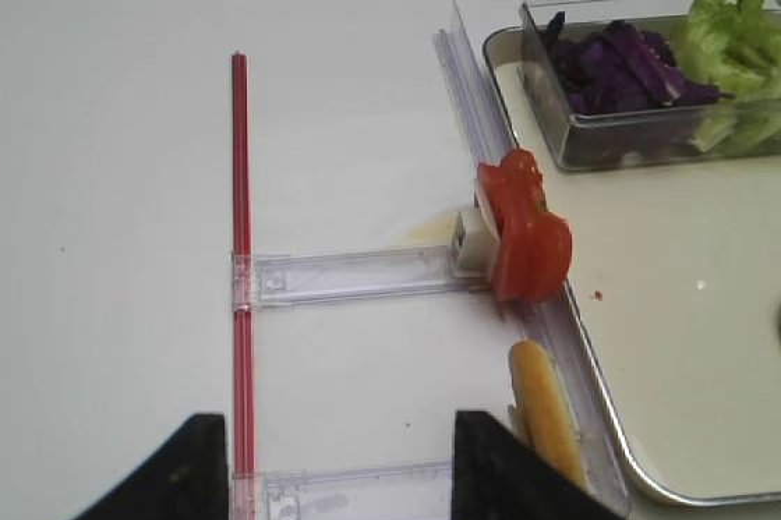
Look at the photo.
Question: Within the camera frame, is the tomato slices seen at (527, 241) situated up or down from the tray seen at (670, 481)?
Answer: up

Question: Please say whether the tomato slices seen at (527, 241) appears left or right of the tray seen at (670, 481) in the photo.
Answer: left

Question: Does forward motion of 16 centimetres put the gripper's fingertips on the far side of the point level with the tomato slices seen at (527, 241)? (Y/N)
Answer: N

